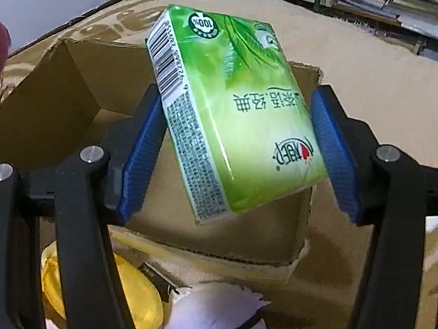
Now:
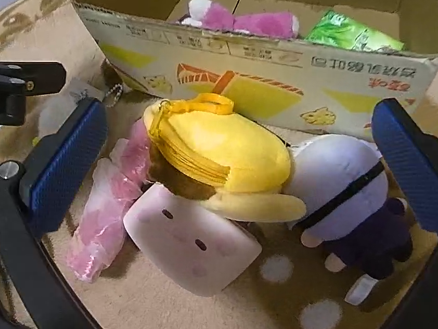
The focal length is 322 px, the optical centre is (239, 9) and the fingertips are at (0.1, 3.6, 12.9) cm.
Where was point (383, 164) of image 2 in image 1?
[255, 319]
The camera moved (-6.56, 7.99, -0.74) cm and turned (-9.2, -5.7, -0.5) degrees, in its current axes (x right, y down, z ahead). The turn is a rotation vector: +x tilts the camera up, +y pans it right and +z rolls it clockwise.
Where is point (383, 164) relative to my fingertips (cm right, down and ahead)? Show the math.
Match in image 1: (255, 319)
Lens distortion: too large to triangulate
Depth ≈ 17.2 cm
Right of the camera ≈ 9.1 cm
Down from the camera ≈ 9.8 cm
Offset = (right, down, depth) − fingertips = (9.1, 9.8, 17.2) − (0.1, 3.6, 12.9) = (9.0, 6.2, 4.3) cm
Between the fingers? no
